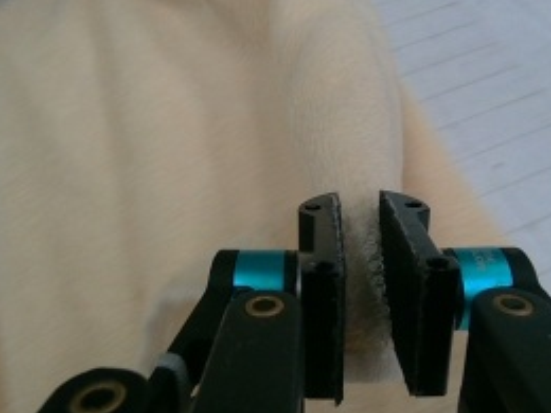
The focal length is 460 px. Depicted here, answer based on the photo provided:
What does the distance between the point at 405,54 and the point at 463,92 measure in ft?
0.126

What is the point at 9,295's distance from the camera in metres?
0.194

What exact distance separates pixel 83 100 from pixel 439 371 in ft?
0.761

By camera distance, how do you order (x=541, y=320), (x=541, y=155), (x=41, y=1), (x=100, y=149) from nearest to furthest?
(x=541, y=320) < (x=541, y=155) < (x=100, y=149) < (x=41, y=1)

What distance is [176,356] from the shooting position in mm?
67

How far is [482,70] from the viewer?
222 millimetres

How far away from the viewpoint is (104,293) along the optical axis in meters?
0.188

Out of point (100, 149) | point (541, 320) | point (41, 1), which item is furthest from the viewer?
point (41, 1)

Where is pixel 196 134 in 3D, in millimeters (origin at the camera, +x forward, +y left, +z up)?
(224, 37, 34)

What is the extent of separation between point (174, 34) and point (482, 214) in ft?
0.619

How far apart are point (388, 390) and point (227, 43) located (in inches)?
7.49

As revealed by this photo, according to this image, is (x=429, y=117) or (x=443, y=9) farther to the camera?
(x=443, y=9)

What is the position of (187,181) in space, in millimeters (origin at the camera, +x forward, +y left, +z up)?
(212, 39, 11)

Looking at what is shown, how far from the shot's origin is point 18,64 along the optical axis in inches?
10.76

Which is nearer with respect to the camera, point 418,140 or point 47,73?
point 418,140

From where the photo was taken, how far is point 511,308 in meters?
0.067

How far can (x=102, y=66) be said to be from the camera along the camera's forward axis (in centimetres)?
26.2

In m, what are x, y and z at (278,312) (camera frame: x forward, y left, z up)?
(0.067, -0.001, -0.015)

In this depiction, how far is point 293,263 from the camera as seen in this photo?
8.4 centimetres

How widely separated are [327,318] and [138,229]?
14.2 centimetres

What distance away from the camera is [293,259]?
0.084 meters

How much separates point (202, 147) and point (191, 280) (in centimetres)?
6.7
